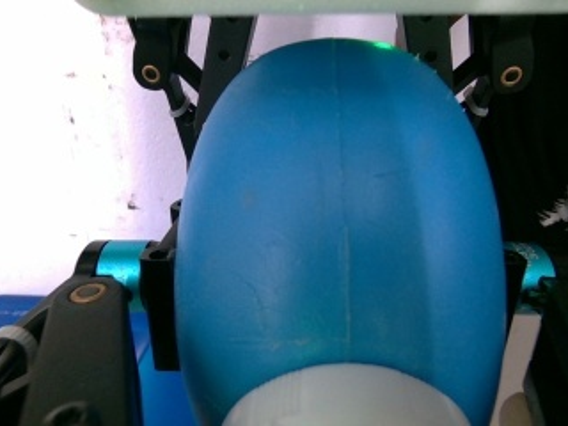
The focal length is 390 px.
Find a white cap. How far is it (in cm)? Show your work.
Location: (334, 394)
Edge pixels: (247, 394), (442, 394)
Size in the image = 442 - 247 = 195 px
True size: about 3.0 cm
Distance from the camera = focal length * true size / size in the image = 390 * 3.0 / 195 = 6.0 cm
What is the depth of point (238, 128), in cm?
7.3
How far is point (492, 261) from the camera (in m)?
0.070
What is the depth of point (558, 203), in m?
0.342
